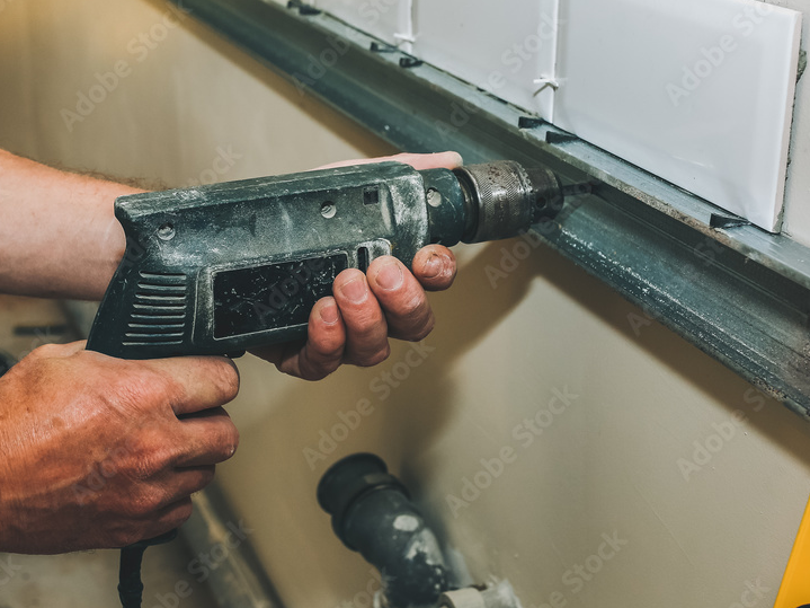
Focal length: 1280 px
Input: Compare the depth of the metal pipe at pixel (384, 530) and the white tile at pixel (679, 82). Which is farther?
Output: the metal pipe
Input: Point (397, 107) and point (106, 461): which is further from the camera?
Output: point (397, 107)
Input: Compute the norm of the vector from the white tile at pixel (679, 82) to the metal pipe at pixel (384, 530).
Output: 395 millimetres
Input: So how far away from us is the power drill at pixel (290, 248) in this picture?
Output: 670 millimetres
Input: In this picture, how far from the camera is point (172, 258)?
Output: 658 millimetres
Input: How far back from the lens is point (750, 162)?
Output: 590 millimetres
